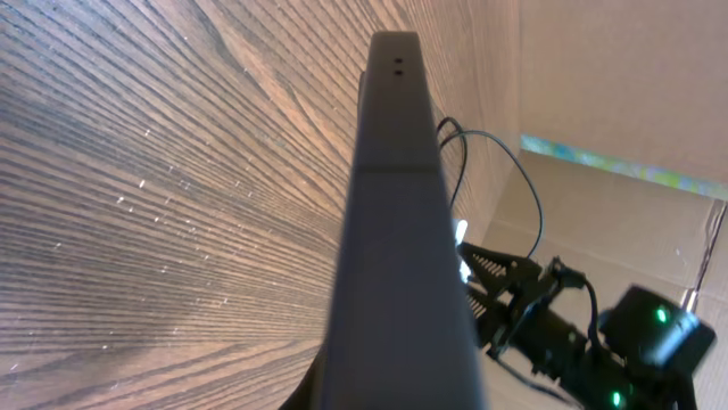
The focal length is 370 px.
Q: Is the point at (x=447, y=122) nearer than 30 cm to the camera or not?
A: no
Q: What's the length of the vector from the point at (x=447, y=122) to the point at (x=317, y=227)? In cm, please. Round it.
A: That's roughly 25 cm.
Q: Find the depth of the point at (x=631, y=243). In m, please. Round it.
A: About 0.85 m.
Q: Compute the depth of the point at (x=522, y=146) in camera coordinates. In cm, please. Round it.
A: 99 cm from the camera.
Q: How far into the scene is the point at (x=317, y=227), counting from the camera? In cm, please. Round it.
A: The point at (x=317, y=227) sits about 29 cm away.
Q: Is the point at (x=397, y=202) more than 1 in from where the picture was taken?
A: yes
